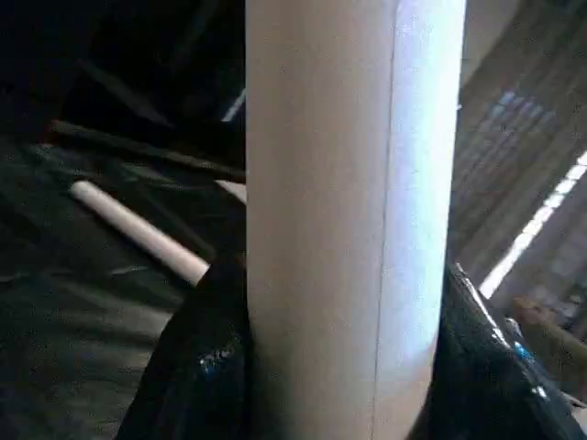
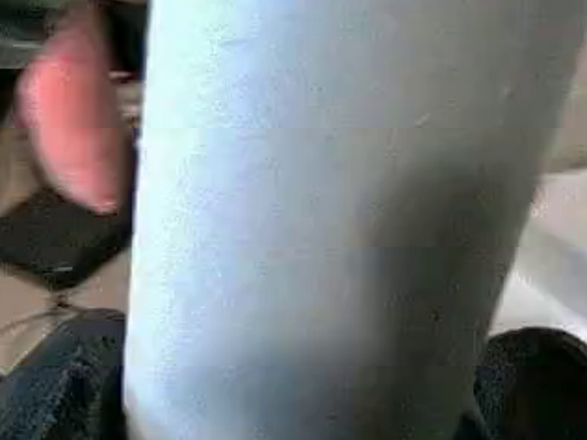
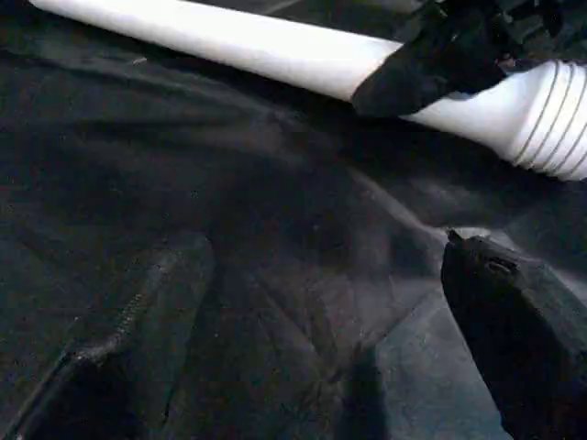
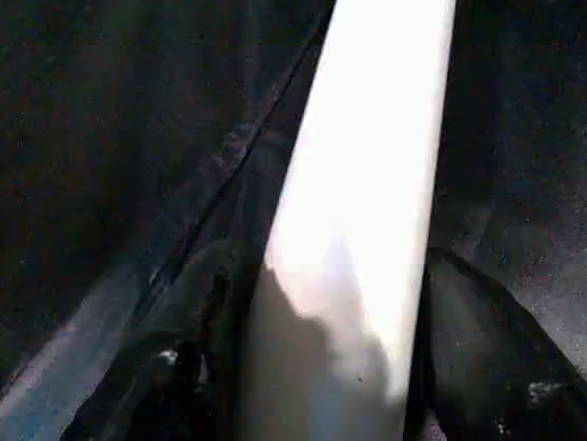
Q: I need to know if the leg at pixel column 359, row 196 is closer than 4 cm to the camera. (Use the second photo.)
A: No
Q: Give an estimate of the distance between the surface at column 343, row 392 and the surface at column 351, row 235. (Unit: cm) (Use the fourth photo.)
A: It comes to 3 cm.
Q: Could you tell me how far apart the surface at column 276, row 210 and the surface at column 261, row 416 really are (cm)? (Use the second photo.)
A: Straight line: 2 cm.
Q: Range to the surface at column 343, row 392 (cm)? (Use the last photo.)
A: Depth: 7 cm.
